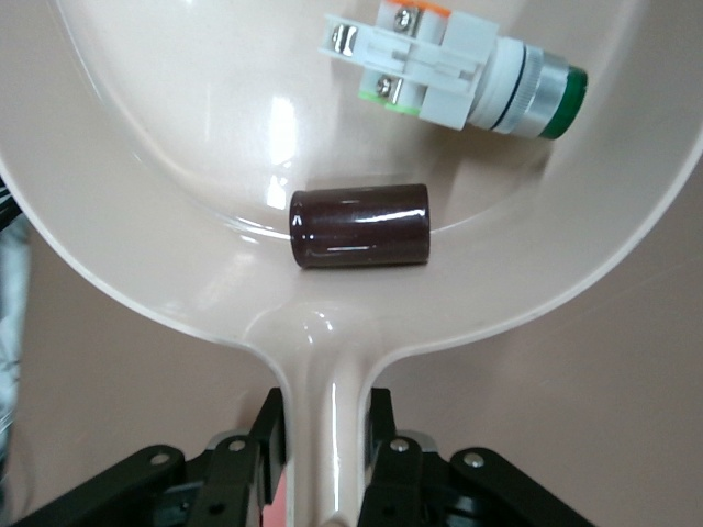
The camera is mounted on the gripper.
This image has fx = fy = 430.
**Question:** What's the distance between the surface at [427, 294] and the surface at [603, 500]?
**Answer:** Approx. 12.4 inches

**Question:** What's the distance between the surface at [495, 407] and the surface at [110, 400]?
**Answer:** Approx. 14.3 inches

**Question:** What's the distance between the surface at [259, 284] and the surface at [263, 133]?
**Answer:** Approx. 2.4 inches

**Question:** Compare the depth of the surface at [603, 500] and the surface at [427, 294]. Which is farther?
**Answer:** The surface at [603, 500]

**Question:** Of the surface at [259, 284] and the surface at [114, 443], which one is farther from the camera?
**Answer:** The surface at [114, 443]

**Question:** What depth does the camera see the surface at [263, 133] at?
**Answer:** Approx. 6.5 inches

**Question:** Estimate the camera's range to the surface at [110, 400].
**Answer:** Approx. 16.4 inches

